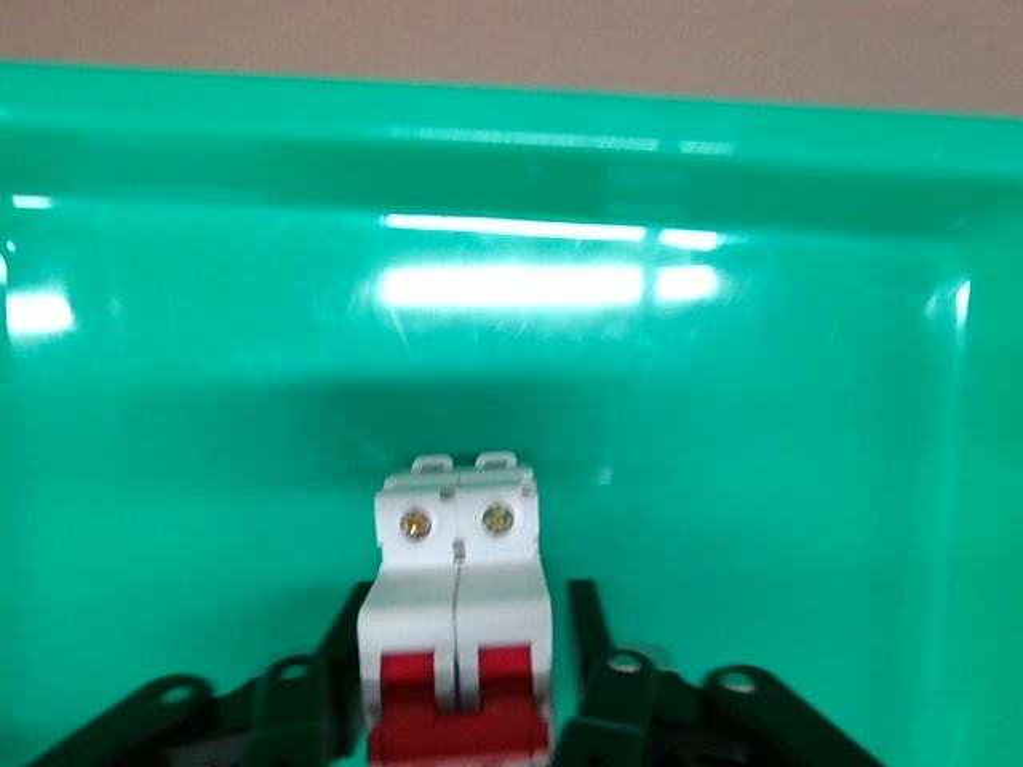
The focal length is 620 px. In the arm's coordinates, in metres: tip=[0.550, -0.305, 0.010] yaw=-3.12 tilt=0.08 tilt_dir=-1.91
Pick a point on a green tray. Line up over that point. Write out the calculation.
Green tray: pixel (512, 176)
Where the gripper would land: (474, 611)
Offset right in the image ≈ 0.012 m
Offset up in the image ≈ 0.114 m
Image right, in the arm's axes = (cos(yaw), sin(yaw)) = (cos(-3.12), sin(-3.12)) = (-1.000, -0.022)
Image up, in the arm's axes = (-sin(yaw), cos(yaw)) = (0.022, -1.000)
Move = offset right · image right + offset up · image up = 0.012 · (-1.000, -0.022) + 0.114 · (0.022, -1.000) = (-0.009, -0.114) m
Target = tip + move = (0.550, -0.305) + (-0.009, -0.114) = (0.541, -0.419) m
Length of the move = √((-0.009)² + (-0.114)²) = 0.114 m
Lined up already (within 0.02 m)? 0.114 ≥ 0.02, so no
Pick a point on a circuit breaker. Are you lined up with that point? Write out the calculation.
Circuit breaker: pixel (459, 617)
Where the gripper would land: (474, 611)
Offset right in the image ≈ -0.001 m
Offset up in the image ≈ 0.018 m
Image right, in the arm's axes = (cos(yaw), sin(yaw)) = (cos(-3.12), sin(-3.12)) = (-1.000, -0.022)
Image up, in the arm's axes = (-sin(yaw), cos(yaw)) = (0.022, -1.000)
Move = offset right · image right + offset up · image up = -0.001 · (-1.000, -0.022) + 0.018 · (0.022, -1.000) = (0.001, -0.018) m
Target = tip + move = (0.550, -0.305) + (0.001, -0.018) = (0.551, -0.323) m
Length of the move = √(0.001² + (-0.018)²) = 0.018 m
Lined up (within 0.02 m)? 0.018 < 0.02, so yes
